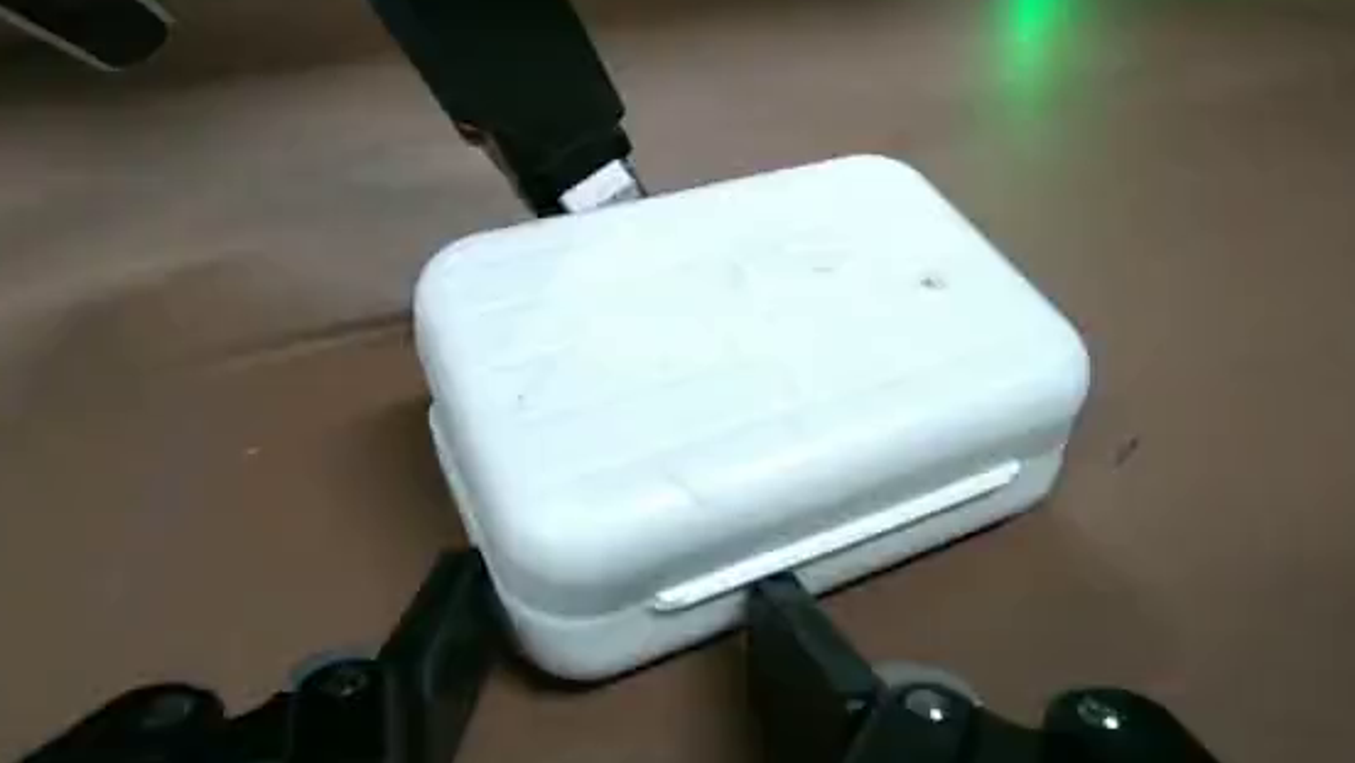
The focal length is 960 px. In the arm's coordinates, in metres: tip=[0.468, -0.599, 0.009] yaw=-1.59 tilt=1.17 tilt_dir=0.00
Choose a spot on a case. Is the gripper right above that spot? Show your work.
Case: pixel (710, 388)
Spot straight below the gripper: (629, 599)
Offset right in the picture ≈ 0.014 m
Offset up in the picture ≈ 0.010 m
Picture right, in the arm's axes = (cos(yaw), sin(yaw)) = (cos(-1.59), sin(-1.59)) = (-0.019, -1.000)
Picture up, in the arm's axes = (-sin(yaw), cos(yaw)) = (1.000, -0.019)
Move = offset right × picture right + offset up × picture up = 0.014 × (-0.019, -1.000) + 0.010 × (1.000, -0.019) = (0.010, -0.014) m
Goal = tip + move = (0.468, -0.599) + (0.010, -0.014) = (0.478, -0.613) m
Length of the move = √(0.010² + (-0.014)²) = 0.017 m
Lined up (within 0.02 m)? 0.017 < 0.02, so yes
